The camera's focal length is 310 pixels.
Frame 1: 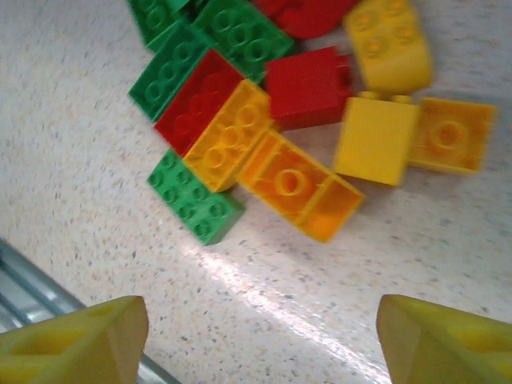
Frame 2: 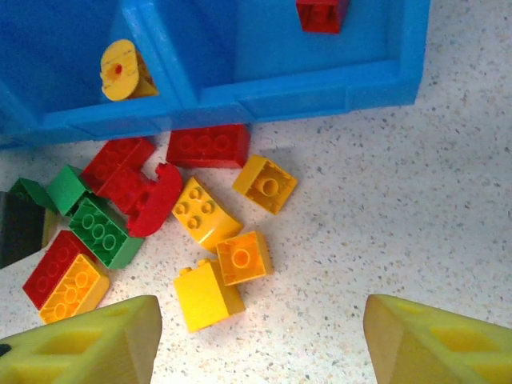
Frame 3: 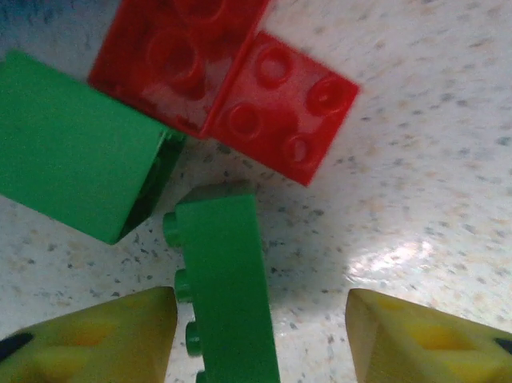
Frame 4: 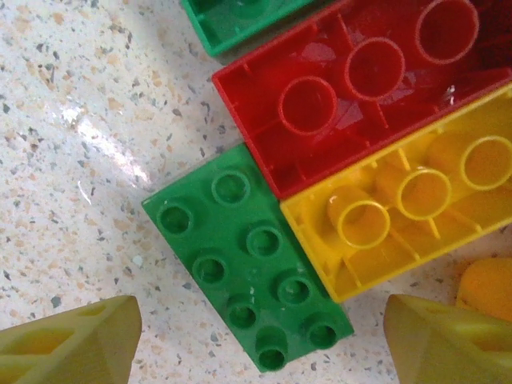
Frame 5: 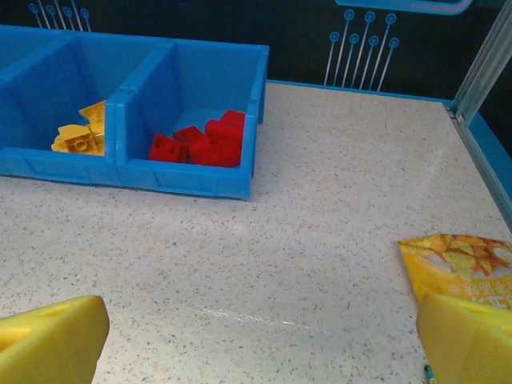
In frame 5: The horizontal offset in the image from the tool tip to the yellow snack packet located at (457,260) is 19.7 cm to the right.
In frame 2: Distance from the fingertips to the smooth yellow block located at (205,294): 12.7 cm.
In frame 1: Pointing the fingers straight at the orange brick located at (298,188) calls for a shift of 1.8 cm to the right and 0.7 cm up.
